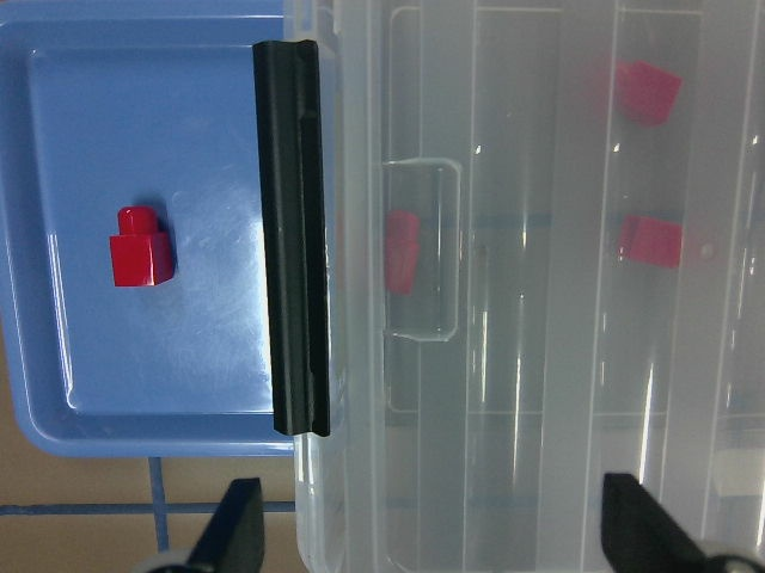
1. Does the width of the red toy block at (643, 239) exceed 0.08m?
no
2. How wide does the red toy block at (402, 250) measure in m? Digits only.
0.023
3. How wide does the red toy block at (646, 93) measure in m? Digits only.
0.044
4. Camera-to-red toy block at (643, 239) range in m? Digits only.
0.418
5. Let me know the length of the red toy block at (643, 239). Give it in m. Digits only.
0.046
